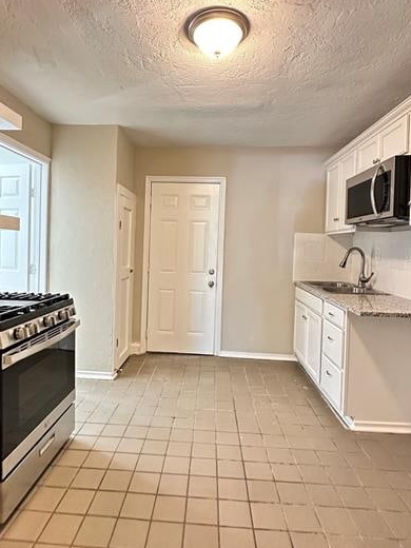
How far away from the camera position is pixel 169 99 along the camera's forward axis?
295 centimetres

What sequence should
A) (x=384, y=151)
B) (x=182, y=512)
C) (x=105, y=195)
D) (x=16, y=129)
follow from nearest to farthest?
(x=182, y=512) < (x=16, y=129) < (x=384, y=151) < (x=105, y=195)

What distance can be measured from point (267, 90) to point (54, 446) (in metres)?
2.65

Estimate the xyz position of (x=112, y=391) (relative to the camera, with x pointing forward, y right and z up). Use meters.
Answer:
(3.42, -0.80, -1.00)

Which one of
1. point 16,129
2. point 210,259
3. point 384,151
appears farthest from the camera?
point 210,259

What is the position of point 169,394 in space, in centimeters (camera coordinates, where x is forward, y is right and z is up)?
(339, -31, -101)

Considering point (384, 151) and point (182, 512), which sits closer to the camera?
point (182, 512)

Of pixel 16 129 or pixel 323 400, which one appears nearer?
pixel 16 129

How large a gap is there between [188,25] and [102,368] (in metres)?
2.90

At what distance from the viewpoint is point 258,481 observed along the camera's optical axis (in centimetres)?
223

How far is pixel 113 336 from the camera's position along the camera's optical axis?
3725mm

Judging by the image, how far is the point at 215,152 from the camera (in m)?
4.41

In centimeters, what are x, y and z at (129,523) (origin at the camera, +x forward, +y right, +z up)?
(185, -35, -113)

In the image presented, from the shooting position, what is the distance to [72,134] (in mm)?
3594

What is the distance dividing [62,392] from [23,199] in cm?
200

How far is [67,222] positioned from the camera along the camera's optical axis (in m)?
3.64

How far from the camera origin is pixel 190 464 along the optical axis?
2.36 m

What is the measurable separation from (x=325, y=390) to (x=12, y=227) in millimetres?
2642

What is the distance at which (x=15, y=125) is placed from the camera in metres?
2.33

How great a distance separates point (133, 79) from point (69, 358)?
186 centimetres

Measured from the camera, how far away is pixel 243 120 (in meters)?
3.46

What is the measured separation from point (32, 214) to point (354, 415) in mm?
3123
